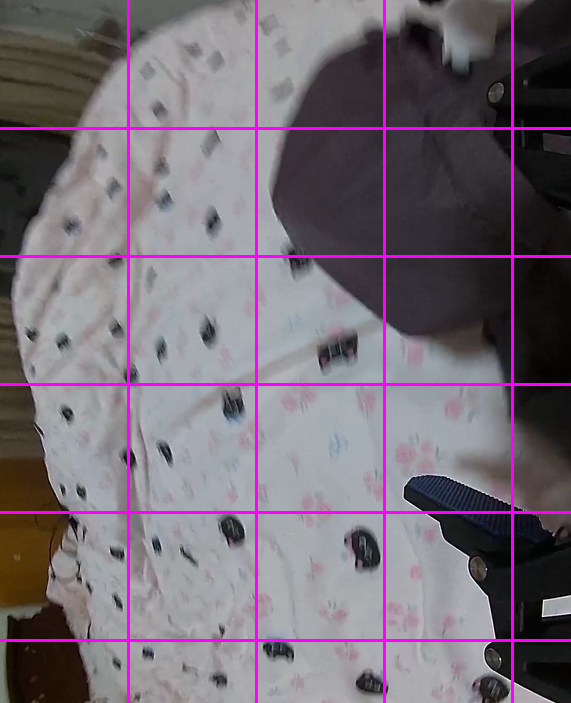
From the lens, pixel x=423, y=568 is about 167 mm away.
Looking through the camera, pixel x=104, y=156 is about 512 mm away.
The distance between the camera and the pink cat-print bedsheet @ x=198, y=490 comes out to 346 mm.
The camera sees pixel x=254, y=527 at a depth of 276 mm.
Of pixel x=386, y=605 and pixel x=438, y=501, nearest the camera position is pixel x=438, y=501.
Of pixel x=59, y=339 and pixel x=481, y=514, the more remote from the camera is pixel x=59, y=339.
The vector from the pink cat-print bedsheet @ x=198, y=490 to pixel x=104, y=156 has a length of 617 mm.
